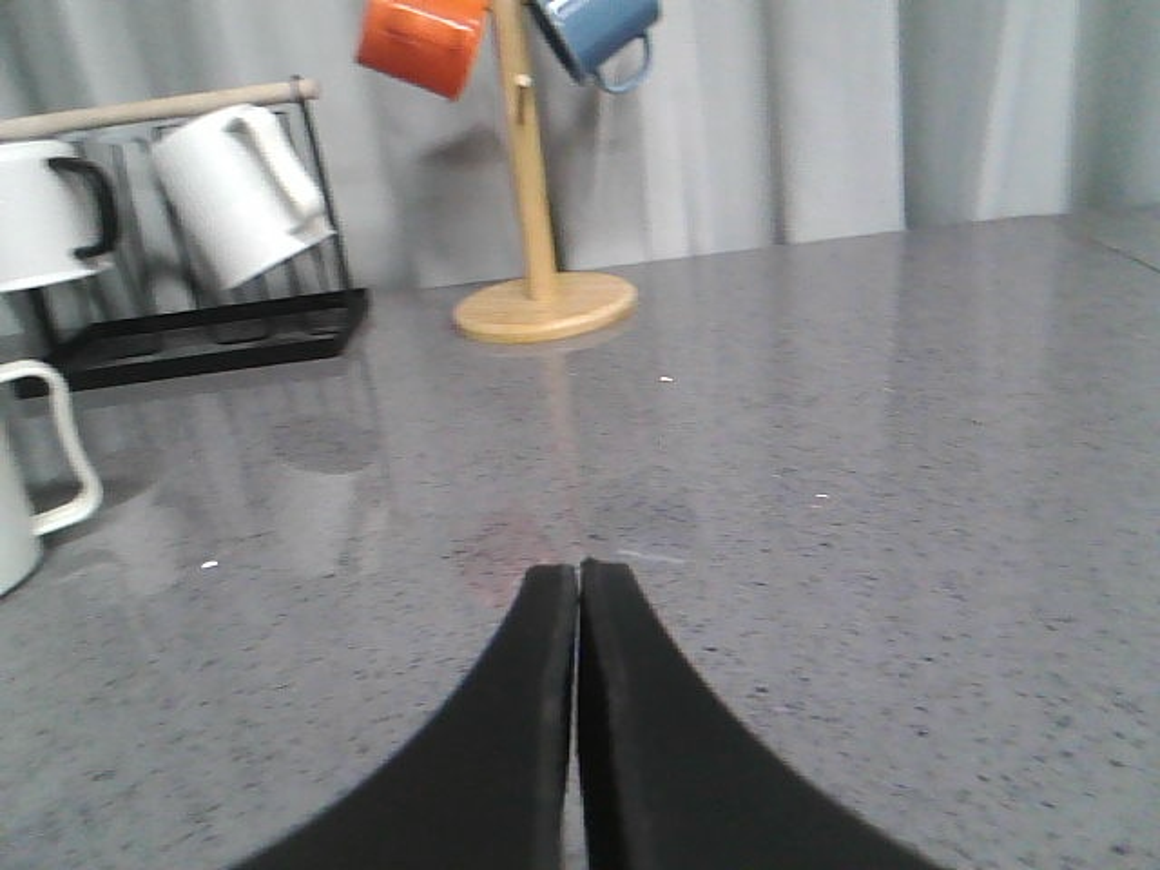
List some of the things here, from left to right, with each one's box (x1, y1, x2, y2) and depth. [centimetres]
white mug: [0, 140, 120, 292]; 60.4 cm
black dish rack: [0, 76, 368, 390]; 72.2 cm
white mug: [152, 105, 334, 290]; 57.1 cm
orange mug: [357, 0, 488, 100]; 57.1 cm
wooden mug tree: [455, 0, 636, 344]; 65.5 cm

